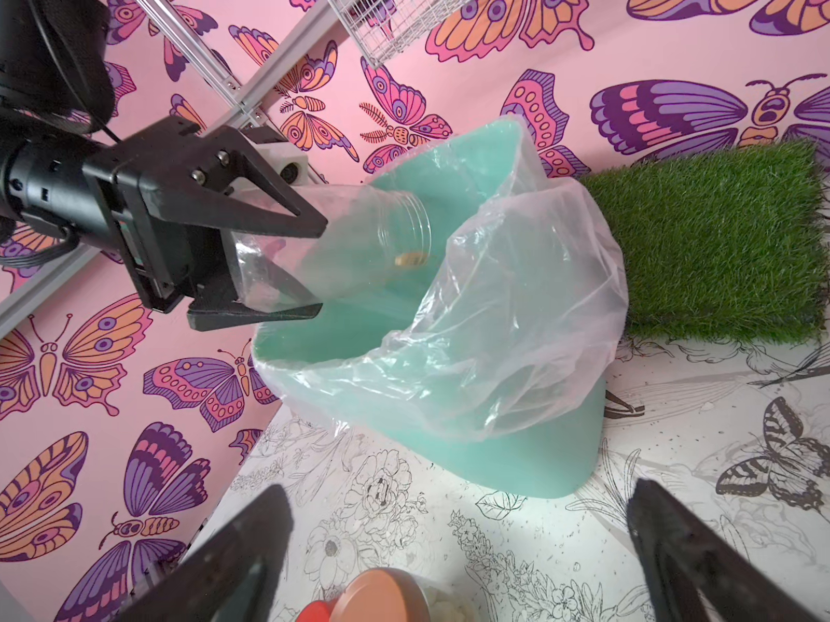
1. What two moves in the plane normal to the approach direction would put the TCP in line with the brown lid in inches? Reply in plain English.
Roughly 2.2 inches left and 7.9 inches down.
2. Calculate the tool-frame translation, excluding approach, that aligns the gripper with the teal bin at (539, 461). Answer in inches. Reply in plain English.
In the end effector's frame, pointing the fingers straight at the teal bin at (539, 461) calls for a shift of 2.4 inches right and 5.5 inches down.
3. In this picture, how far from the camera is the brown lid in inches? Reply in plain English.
That's 9.9 inches.
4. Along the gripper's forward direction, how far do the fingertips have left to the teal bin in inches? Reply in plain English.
5.4 inches in the pointing direction.
